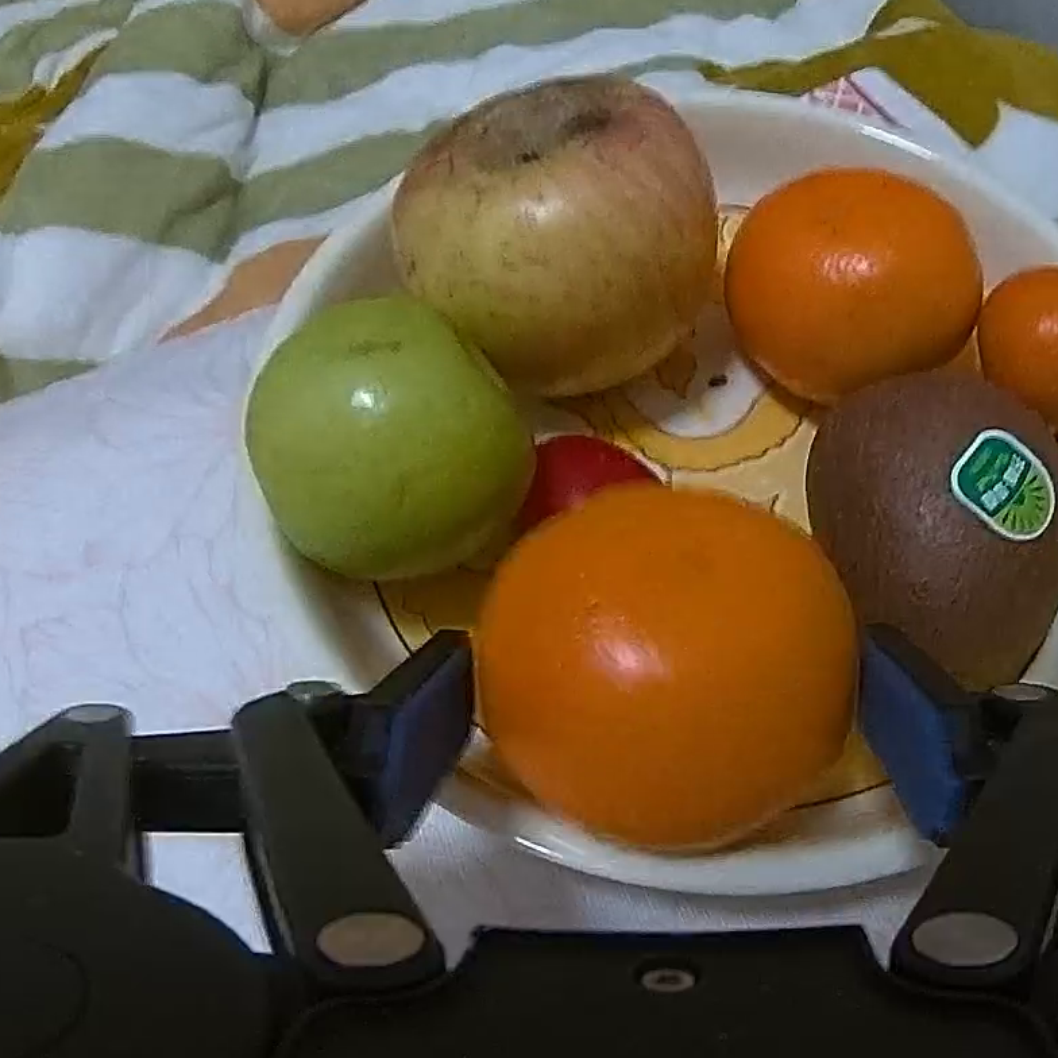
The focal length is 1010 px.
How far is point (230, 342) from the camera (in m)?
0.259
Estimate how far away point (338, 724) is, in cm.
10.6
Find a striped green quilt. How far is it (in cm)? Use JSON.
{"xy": [30, 130], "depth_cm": 53.7}
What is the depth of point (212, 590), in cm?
20.6
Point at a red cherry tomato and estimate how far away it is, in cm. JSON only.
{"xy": [570, 452], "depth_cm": 19.7}
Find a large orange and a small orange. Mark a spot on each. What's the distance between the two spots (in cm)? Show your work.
Large orange: at (667, 641), depth ≈ 12.6 cm
Small orange: at (854, 282), depth ≈ 21.3 cm
Difference in the image plane ≈ 7.0 cm
Depth difference = 21.3 - 12.6 = 8.7 cm
Distance = √(difference in the image plane² + depth difference²) = √(7.0² + 8.7²) = 11.2 cm
